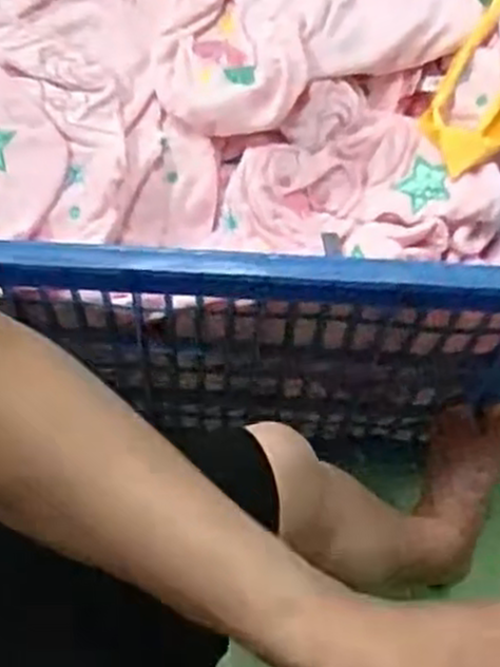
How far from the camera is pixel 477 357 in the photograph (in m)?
0.852

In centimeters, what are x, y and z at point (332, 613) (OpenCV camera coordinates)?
(3.4, 11.4, 32.8)

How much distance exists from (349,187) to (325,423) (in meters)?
0.285

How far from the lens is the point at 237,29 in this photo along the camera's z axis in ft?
3.074

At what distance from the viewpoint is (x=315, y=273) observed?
707mm

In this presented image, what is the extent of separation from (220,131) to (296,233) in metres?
0.137

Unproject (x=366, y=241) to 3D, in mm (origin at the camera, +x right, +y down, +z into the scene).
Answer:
(124, -97, 903)

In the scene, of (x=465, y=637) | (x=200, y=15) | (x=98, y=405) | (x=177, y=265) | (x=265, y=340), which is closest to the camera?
(x=465, y=637)

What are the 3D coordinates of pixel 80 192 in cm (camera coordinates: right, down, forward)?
(-17.3, -14.1, 84.2)

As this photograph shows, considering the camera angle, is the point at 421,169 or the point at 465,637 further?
the point at 421,169

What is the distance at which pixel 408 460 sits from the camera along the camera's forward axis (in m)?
1.047

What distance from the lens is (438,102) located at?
95.9 centimetres

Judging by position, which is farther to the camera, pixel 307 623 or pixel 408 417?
pixel 408 417

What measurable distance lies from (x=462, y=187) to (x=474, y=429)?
0.916 ft

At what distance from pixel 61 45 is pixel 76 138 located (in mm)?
123

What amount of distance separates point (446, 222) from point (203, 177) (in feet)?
0.853

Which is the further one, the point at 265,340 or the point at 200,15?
the point at 200,15

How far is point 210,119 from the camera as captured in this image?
88.5cm

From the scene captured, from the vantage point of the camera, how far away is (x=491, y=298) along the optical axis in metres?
0.730

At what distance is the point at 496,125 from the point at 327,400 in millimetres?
342

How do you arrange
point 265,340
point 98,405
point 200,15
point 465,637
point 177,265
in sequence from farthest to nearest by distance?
point 200,15, point 265,340, point 177,265, point 98,405, point 465,637

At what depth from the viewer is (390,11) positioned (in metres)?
0.973

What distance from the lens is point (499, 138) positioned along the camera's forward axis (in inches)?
34.53
